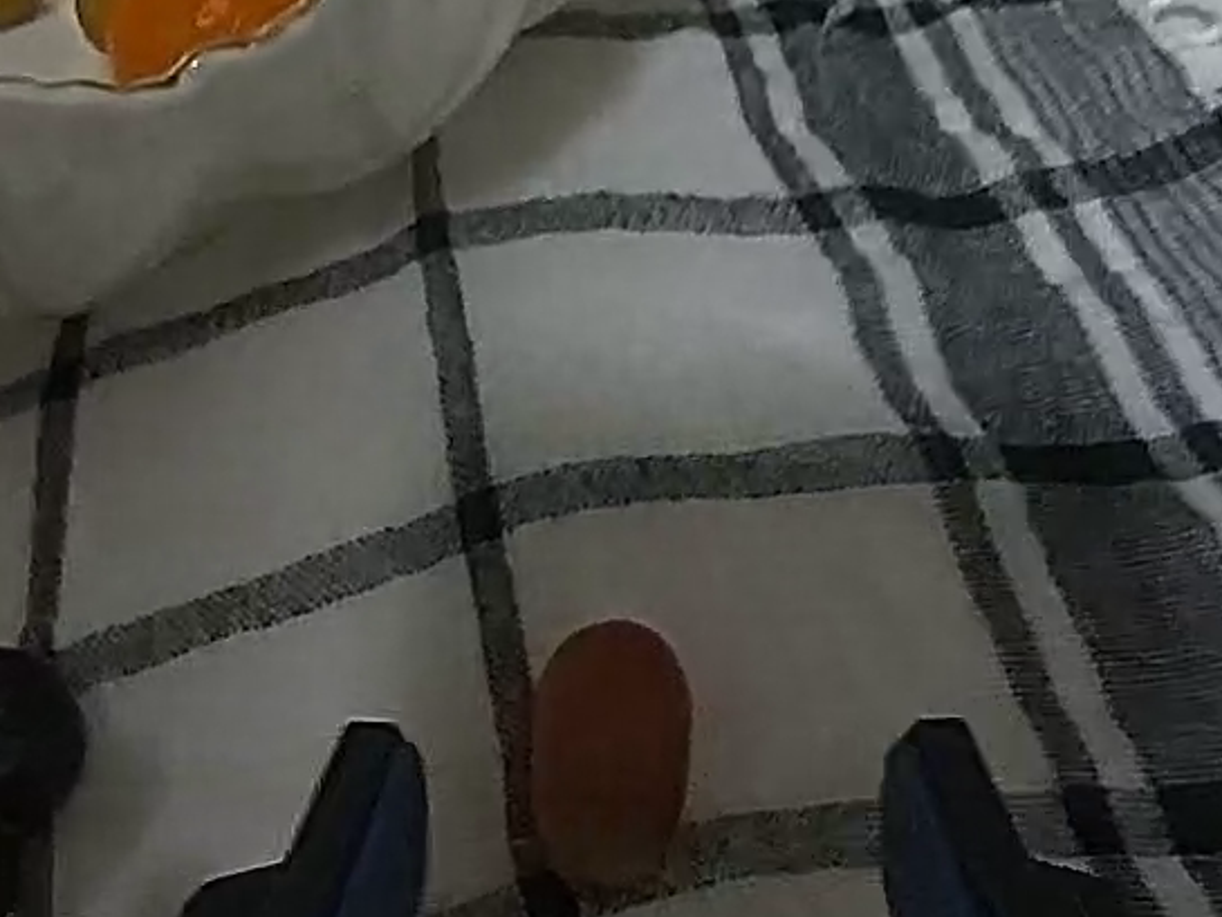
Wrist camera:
> If the image were mistakenly rotated a full 360 degrees, which side of centre would the checked cloth at (1196,413) land on, left or right?
right
> After a vertical flip (top swapped with bottom), which half of the image would the part of the checked cloth at (1196,413) be in, right or left?
right
